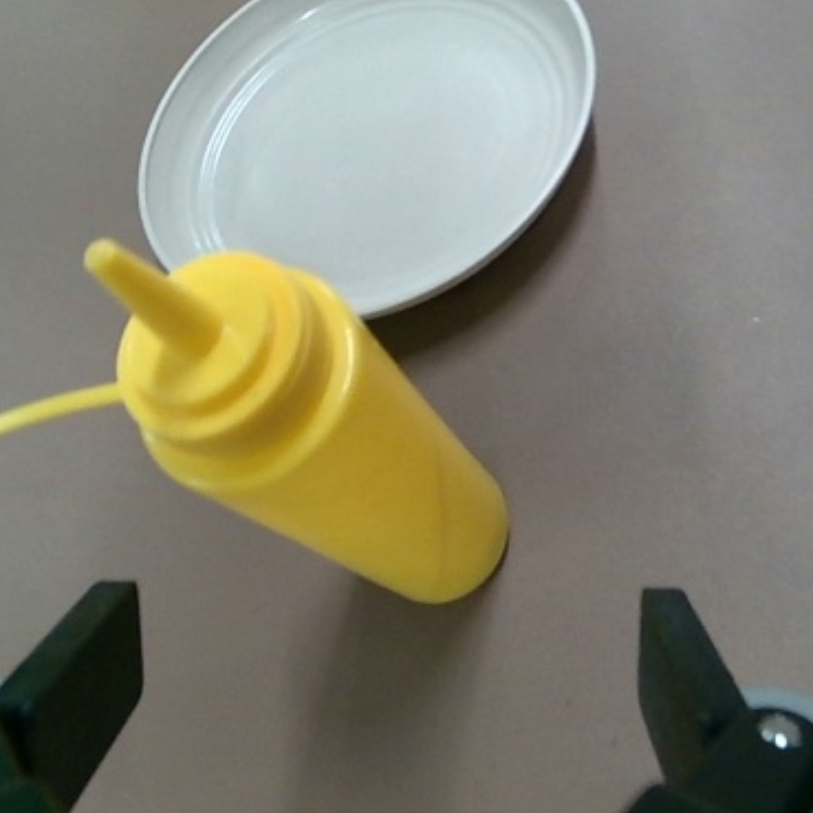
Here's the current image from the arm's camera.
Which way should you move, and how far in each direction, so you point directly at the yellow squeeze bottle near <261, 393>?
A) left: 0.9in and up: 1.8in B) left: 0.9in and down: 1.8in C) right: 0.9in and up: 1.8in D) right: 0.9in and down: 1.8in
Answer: A
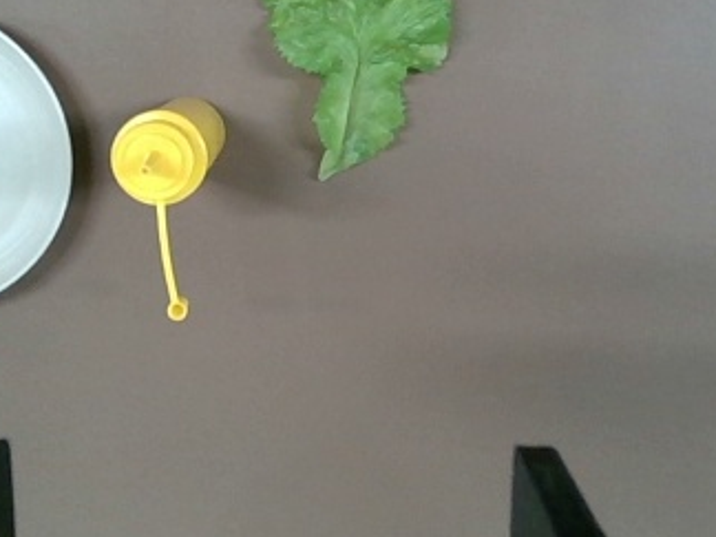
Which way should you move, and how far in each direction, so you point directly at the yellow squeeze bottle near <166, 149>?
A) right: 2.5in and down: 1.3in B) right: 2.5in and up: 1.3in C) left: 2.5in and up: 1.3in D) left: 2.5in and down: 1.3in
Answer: C
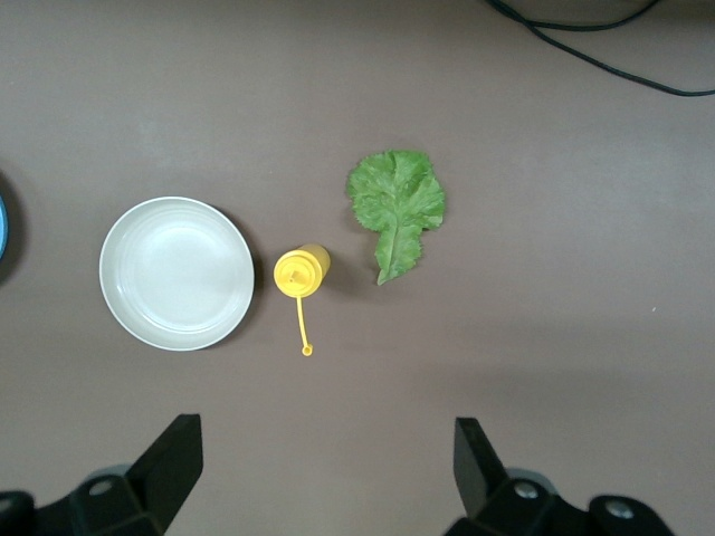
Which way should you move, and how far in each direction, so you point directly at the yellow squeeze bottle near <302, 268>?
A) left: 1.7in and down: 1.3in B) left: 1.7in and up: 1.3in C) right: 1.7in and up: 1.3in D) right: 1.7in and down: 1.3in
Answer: B
